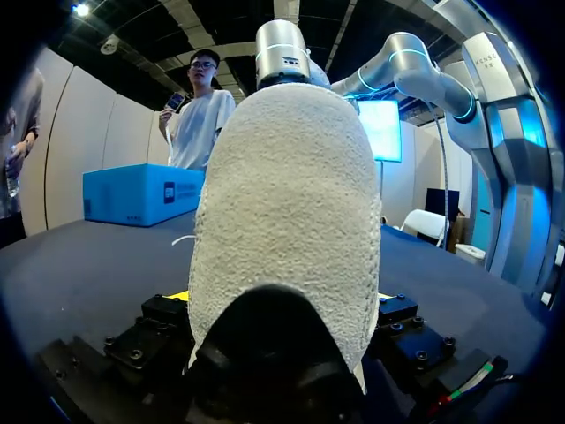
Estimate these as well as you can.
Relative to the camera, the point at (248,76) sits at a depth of 139.9 in.
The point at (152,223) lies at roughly 13.9 in from the camera.
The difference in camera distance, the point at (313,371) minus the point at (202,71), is -29.3 in.
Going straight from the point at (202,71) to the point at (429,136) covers 116.4 in.
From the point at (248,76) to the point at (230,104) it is 151.8 in.
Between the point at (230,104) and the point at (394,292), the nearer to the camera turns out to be the point at (394,292).
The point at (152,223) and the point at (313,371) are 17.3 in apart.
